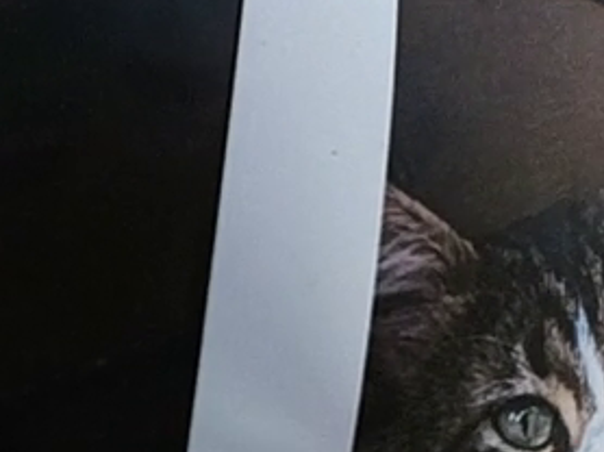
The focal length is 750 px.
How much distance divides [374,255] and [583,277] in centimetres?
4.4

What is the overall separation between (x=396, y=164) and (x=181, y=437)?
0.172ft

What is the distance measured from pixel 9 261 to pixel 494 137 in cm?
8.0

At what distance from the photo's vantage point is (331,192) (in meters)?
0.111

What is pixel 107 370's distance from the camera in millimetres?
98

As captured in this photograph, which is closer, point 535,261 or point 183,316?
point 183,316

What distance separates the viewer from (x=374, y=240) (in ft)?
0.373

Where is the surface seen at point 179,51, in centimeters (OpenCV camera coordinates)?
(-1.7, -2.5, 10.4)

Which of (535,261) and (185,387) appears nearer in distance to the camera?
(185,387)

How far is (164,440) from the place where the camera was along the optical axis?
100mm

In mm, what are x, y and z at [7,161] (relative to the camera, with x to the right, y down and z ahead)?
(-39, -9, 94)

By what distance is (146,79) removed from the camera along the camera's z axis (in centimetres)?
10.2

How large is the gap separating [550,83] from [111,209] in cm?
8.1

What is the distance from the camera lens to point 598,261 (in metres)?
0.131

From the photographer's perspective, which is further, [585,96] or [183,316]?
[585,96]

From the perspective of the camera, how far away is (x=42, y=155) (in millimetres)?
96

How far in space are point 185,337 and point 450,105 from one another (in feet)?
0.187

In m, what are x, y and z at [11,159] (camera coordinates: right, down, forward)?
(-0.038, -0.009, 0.094)

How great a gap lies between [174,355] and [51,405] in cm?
1.9

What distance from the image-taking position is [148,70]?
102 mm

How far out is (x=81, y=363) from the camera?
0.096m
